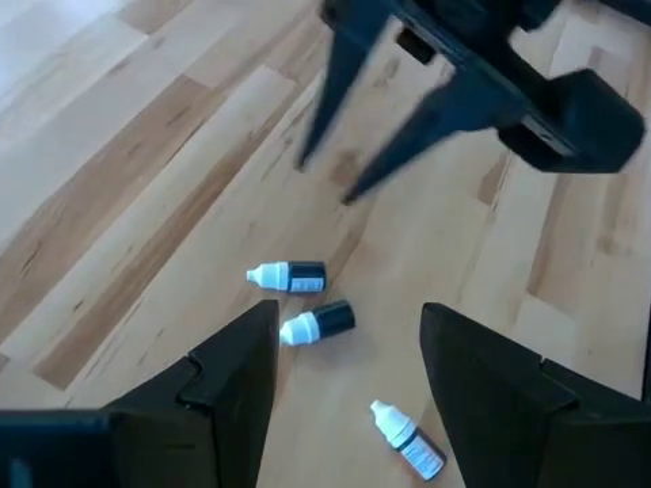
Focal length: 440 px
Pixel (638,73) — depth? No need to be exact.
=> 0.48 m
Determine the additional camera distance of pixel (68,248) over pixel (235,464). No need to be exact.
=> 0.20 m
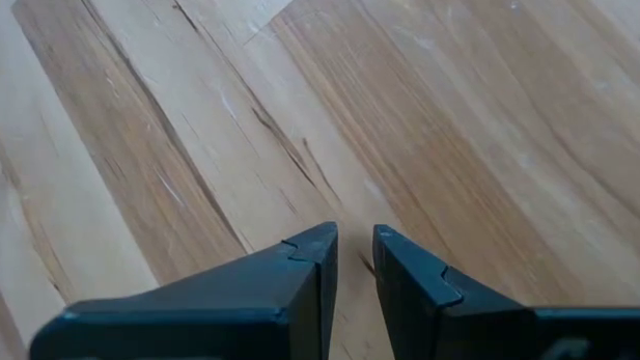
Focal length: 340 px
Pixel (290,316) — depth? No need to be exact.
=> 0.04 m
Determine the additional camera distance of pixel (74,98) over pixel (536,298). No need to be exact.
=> 0.06 m
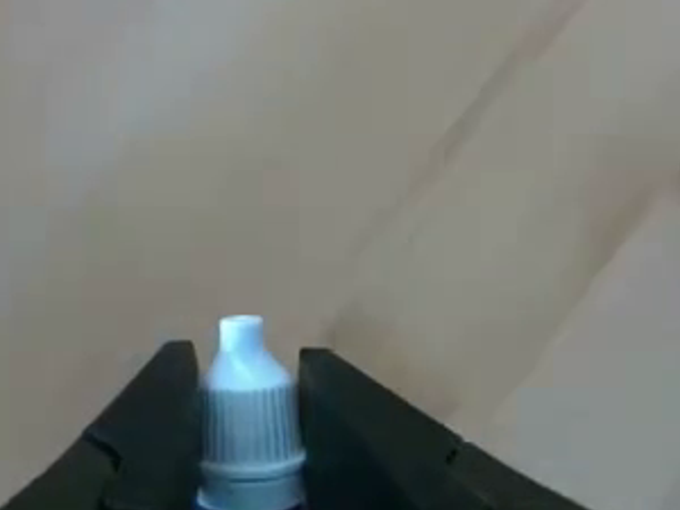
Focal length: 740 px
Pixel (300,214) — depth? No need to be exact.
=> 0.13 m
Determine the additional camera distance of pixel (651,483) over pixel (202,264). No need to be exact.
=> 0.04 m
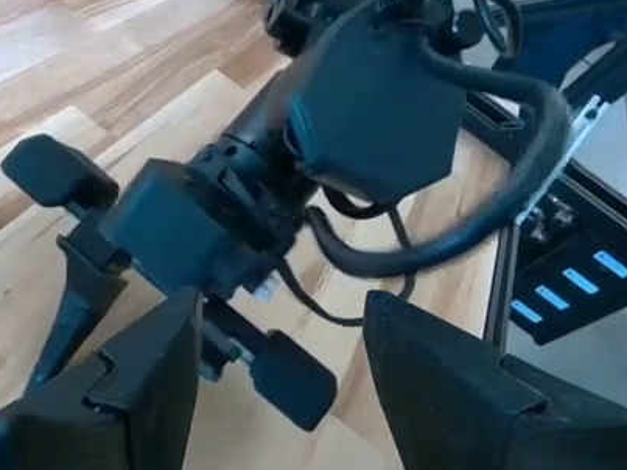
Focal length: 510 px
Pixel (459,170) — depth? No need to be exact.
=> 0.57 m
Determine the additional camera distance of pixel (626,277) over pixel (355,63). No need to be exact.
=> 0.52 m
